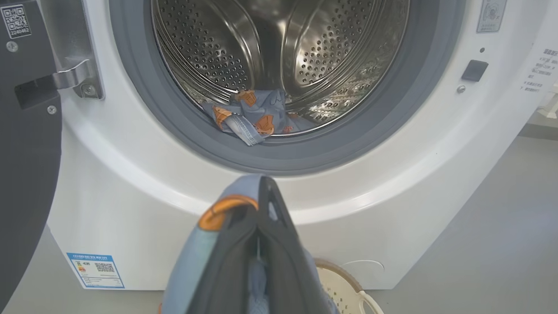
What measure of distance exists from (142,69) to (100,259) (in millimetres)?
314

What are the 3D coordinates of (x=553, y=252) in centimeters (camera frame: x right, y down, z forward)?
(67.2, 23.3, 68.9)

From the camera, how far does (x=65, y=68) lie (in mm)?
213

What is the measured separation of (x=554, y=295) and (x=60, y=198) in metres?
0.925

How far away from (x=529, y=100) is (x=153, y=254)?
511 mm

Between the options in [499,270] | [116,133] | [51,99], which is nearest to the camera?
[51,99]

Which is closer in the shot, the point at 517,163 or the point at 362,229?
the point at 362,229

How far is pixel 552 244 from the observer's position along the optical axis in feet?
2.322

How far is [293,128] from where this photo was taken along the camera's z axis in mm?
384

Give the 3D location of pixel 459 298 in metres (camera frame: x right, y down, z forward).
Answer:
(0.354, 0.278, 0.566)

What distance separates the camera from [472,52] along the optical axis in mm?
273

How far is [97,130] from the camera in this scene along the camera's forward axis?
0.275m

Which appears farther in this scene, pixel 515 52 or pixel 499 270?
pixel 499 270

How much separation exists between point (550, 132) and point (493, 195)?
0.621 m

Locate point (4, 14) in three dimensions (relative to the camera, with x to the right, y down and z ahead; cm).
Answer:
(-17.2, -8.9, 15.0)

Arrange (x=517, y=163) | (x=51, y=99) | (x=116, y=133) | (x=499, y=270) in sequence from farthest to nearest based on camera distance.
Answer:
(x=517, y=163) → (x=499, y=270) → (x=116, y=133) → (x=51, y=99)

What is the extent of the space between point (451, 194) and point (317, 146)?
200mm

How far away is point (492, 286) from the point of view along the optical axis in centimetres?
59.4

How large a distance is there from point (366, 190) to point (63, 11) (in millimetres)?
377

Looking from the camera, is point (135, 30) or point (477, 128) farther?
point (477, 128)

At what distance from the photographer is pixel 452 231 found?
693mm

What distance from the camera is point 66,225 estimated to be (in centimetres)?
34.8

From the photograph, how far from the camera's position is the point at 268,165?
1.133 feet
